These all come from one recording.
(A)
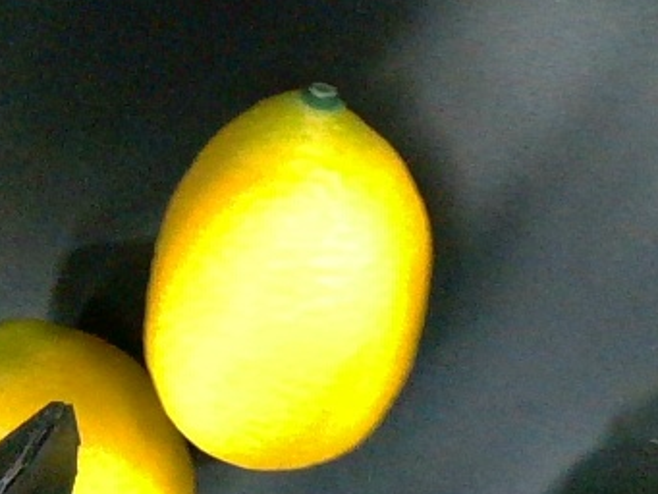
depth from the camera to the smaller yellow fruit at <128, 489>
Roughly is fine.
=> Roughly 8 inches from the viewpoint.
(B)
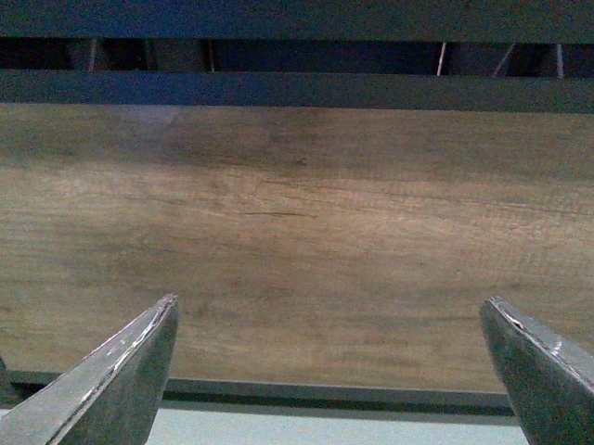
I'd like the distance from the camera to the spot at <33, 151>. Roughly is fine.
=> Maybe 15 inches.
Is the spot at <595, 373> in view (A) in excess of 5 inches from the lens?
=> Yes.
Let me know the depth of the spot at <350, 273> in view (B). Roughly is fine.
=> The camera is 17 inches from the spot at <350, 273> in view (B).
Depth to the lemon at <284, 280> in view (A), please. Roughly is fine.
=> Roughly 6 inches from the viewpoint.
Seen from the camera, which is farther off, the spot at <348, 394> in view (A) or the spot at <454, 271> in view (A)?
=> Farther: the spot at <454, 271> in view (A)
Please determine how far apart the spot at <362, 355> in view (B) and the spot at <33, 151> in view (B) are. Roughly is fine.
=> Around 18 inches.
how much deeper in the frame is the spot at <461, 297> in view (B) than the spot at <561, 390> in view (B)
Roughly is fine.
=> Estimated 14 inches.
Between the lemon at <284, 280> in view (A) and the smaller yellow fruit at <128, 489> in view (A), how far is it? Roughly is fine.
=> My estimate is 3 inches.
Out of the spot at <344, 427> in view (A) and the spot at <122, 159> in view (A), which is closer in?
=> The spot at <344, 427> in view (A), I think.
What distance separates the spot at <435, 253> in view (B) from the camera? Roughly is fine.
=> Its depth is about 16 inches.
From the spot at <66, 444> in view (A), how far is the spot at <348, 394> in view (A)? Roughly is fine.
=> Around 3 inches, point to point.
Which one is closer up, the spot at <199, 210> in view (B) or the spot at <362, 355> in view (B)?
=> The spot at <199, 210> in view (B), it seems.
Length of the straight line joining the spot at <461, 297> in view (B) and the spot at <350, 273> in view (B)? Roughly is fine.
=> It comes to 5 inches.
